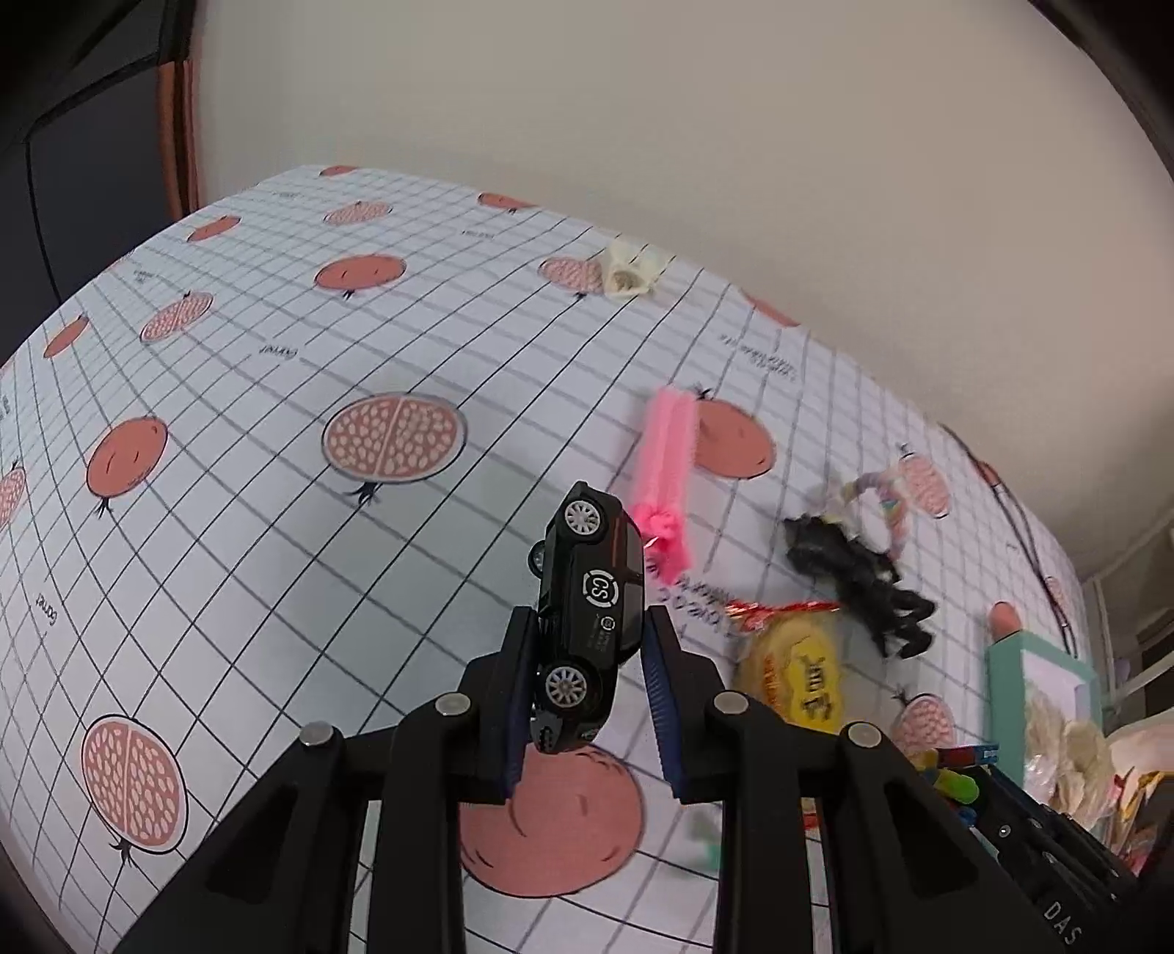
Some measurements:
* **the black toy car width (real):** 27 millimeters
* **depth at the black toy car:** 108 millimeters
